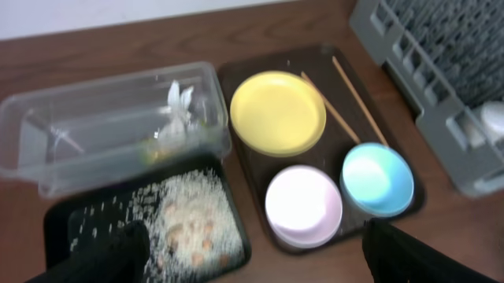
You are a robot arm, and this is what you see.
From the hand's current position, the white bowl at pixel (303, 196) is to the right.
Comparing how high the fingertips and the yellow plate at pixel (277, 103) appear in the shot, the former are lower.
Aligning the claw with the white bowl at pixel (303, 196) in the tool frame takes 83 mm to the right and 202 mm down.
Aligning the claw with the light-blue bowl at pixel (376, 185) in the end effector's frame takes 219 mm to the right and 198 mm down.
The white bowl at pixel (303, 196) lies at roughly 433 mm from the camera.
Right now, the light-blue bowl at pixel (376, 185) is 425 mm from the gripper tips.
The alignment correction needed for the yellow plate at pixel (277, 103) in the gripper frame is 47 mm to the right and 86 mm down.
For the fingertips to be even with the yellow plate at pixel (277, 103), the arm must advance 430 mm.
